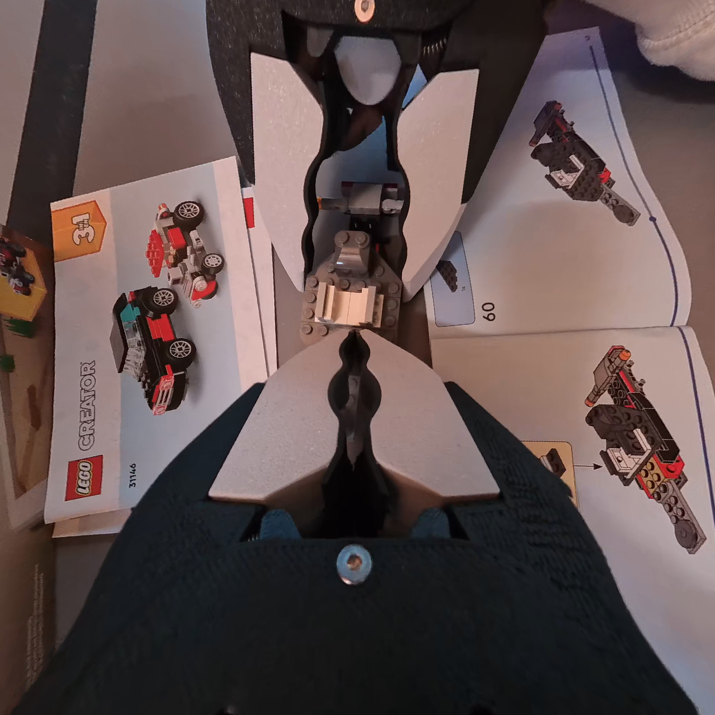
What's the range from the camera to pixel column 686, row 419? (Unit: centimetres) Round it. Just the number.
14
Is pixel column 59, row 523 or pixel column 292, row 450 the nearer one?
pixel column 292, row 450
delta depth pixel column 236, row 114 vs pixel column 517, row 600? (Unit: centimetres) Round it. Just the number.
6
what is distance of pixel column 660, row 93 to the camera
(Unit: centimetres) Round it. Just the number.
17
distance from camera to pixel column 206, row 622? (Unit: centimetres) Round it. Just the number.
4
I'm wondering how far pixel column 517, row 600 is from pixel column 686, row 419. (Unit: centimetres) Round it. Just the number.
16
